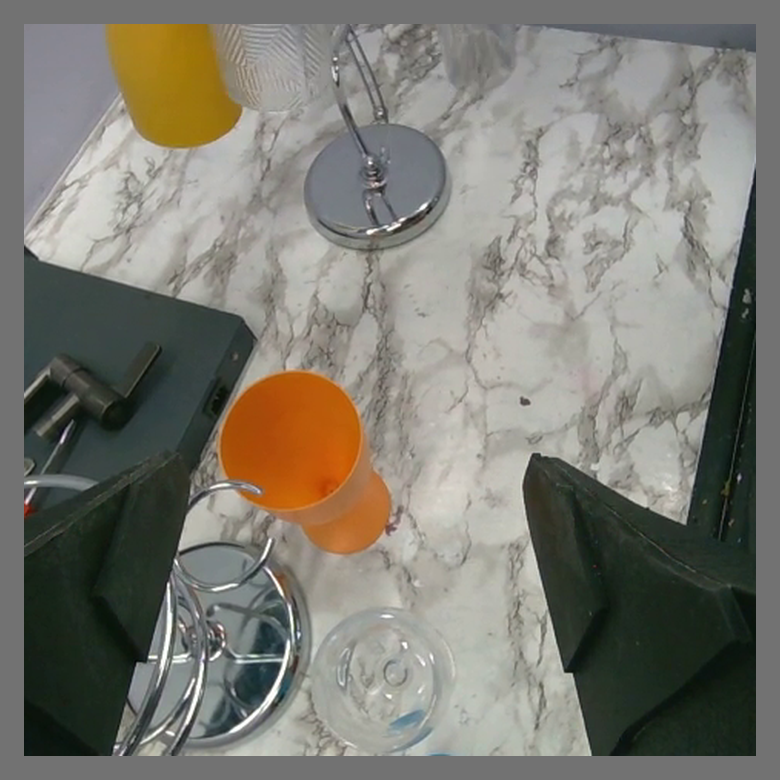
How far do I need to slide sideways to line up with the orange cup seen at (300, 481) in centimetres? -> left: 5.0 cm
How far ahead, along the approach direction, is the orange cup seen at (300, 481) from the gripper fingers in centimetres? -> about 14.2 cm
